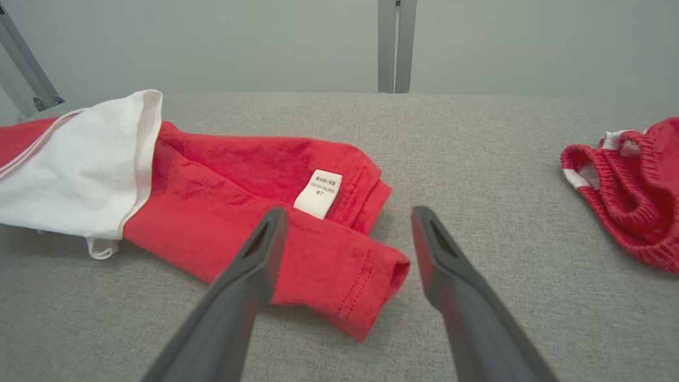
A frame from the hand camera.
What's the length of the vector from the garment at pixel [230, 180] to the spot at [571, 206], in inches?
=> approximately 10.9 inches
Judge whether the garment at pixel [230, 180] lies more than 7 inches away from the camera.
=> yes
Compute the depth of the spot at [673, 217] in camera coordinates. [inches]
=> approximately 7.4 inches
